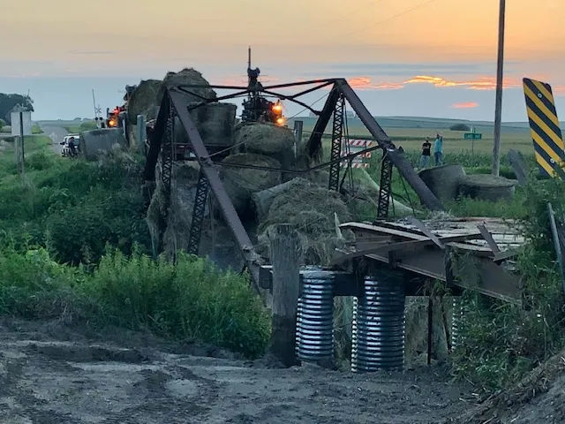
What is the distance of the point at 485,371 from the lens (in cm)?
704

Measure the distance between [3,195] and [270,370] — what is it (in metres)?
22.0

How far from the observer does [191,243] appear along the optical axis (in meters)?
19.5

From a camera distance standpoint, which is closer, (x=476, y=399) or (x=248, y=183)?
(x=476, y=399)

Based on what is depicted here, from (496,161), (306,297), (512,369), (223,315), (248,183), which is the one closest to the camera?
(512,369)

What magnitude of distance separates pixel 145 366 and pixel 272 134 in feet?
46.0

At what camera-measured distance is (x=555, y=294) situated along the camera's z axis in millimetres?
6629

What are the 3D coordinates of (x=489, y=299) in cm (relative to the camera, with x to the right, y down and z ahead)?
(172, 73, 802)

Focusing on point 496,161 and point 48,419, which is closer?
point 48,419

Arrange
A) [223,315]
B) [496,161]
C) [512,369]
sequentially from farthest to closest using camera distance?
[496,161] > [223,315] > [512,369]

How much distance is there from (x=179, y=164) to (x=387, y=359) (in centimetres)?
1336

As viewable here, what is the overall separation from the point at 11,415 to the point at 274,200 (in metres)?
12.8

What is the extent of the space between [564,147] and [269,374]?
11.8ft

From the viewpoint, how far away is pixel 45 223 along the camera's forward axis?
86.5 feet

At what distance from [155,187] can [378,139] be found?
27.3 feet

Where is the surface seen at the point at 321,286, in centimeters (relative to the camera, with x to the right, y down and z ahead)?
(40, 76, 983)

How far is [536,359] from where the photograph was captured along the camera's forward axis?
21.6 feet

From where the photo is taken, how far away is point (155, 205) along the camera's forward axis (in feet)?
76.4

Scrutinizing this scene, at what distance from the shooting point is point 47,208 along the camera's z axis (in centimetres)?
2859

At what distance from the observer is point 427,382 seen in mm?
8398

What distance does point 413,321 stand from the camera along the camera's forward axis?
11961 millimetres

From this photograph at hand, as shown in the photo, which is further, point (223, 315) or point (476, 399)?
point (223, 315)

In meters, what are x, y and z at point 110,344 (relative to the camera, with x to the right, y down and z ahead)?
(-1.85, 1.44, 10.42)
